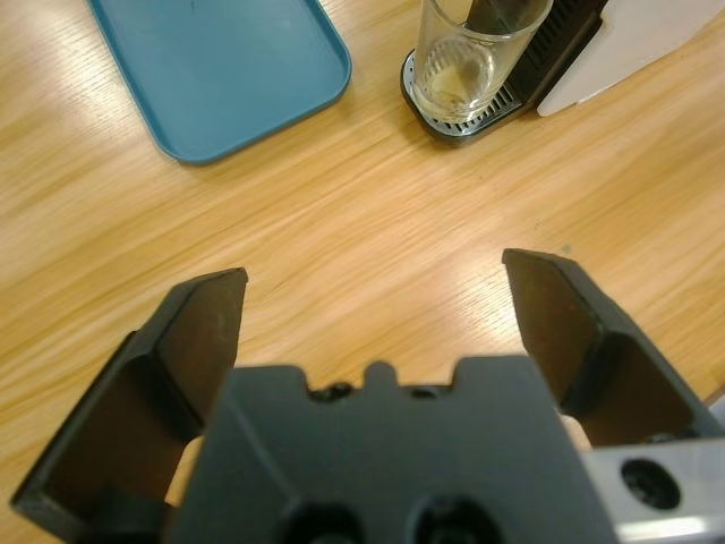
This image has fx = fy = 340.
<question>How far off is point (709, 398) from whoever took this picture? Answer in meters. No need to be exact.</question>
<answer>Somewhere near 0.27 metres.</answer>
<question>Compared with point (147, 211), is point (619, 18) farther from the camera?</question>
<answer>no</answer>
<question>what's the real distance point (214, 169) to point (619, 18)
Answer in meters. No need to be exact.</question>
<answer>Roughly 0.29 metres in a straight line.</answer>
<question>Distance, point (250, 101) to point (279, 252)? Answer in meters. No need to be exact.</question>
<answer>Around 0.13 metres, point to point.</answer>
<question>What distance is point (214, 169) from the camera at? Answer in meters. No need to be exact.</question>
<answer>About 0.27 metres.</answer>
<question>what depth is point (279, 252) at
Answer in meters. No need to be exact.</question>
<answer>The depth is 0.27 metres.</answer>
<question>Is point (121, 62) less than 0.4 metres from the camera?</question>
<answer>yes</answer>
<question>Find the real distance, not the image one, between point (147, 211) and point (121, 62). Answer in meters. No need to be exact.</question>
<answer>The distance is about 0.13 metres.</answer>
